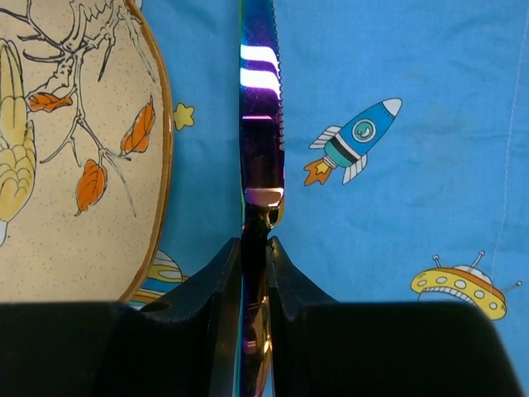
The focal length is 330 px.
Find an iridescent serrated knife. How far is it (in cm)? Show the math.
Position in the image: (259, 95)
Edge pixels: (243, 198), (283, 198)
Size in pixels = 283 - 243 = 40 px
Actual size ≈ 1.7 cm
Depth = focal length · actual size / size in pixels = 330 · 1.7 / 40 = 14.0 cm
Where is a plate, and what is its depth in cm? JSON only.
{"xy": [87, 141], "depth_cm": 16.0}
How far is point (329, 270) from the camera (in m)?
0.175
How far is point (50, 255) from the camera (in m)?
0.171
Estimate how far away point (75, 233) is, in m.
0.168
